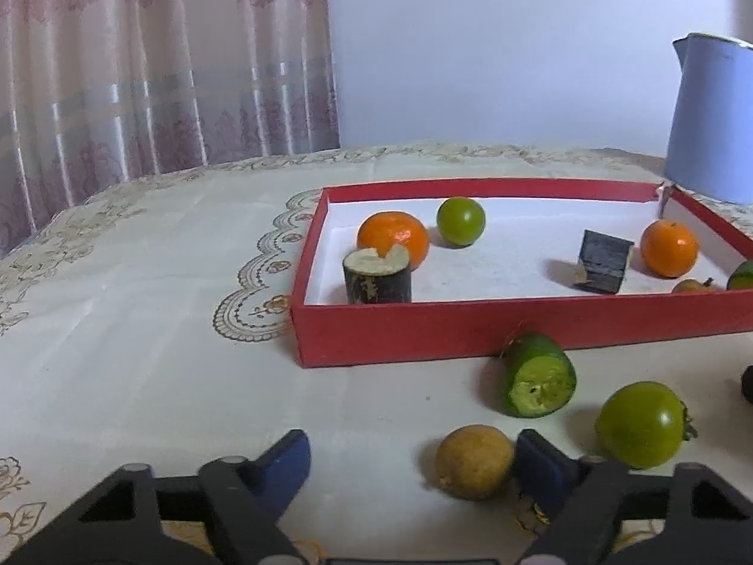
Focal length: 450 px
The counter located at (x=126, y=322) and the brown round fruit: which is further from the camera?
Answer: The counter.
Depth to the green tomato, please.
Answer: 13.8cm.
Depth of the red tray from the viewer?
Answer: 19.8cm.
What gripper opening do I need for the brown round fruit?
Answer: 2.5cm.
